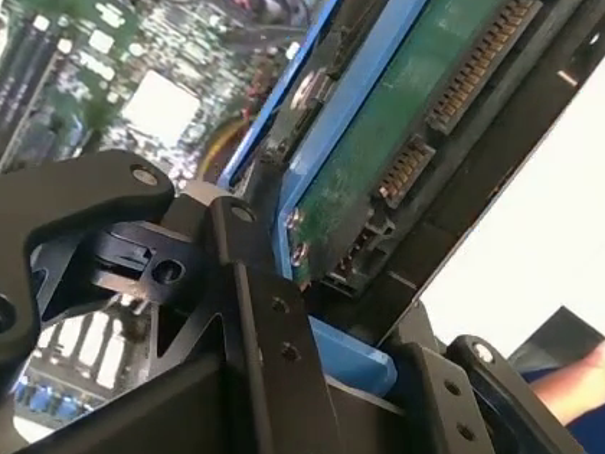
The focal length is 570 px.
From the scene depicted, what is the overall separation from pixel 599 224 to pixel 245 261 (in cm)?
59.1

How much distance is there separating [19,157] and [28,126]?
0.097 feet

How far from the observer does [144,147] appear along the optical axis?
0.472 meters

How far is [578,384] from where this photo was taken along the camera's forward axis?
89.4 centimetres

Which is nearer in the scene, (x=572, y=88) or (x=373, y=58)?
(x=572, y=88)

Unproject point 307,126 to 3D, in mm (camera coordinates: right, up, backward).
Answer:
(1, 27, -153)

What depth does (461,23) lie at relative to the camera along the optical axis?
10.7 cm

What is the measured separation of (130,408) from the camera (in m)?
0.072

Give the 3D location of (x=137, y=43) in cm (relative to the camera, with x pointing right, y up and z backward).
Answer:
(-12.7, 14.1, -43.5)

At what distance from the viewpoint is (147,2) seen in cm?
42.4

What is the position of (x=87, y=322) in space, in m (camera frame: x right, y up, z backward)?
(-0.196, -0.087, -0.511)

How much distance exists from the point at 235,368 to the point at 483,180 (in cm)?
5.6

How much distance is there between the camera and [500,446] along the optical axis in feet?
0.352

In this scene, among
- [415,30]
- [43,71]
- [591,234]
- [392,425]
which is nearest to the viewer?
[392,425]

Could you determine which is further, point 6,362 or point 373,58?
point 373,58

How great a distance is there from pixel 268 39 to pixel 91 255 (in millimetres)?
378

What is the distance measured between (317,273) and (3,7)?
0.407 m

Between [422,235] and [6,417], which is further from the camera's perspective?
[422,235]

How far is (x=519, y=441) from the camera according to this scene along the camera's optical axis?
104 millimetres

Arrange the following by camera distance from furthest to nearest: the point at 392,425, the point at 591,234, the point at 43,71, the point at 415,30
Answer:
the point at 591,234, the point at 43,71, the point at 415,30, the point at 392,425

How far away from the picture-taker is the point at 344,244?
0.367 ft

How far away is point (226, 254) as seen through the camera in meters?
0.102
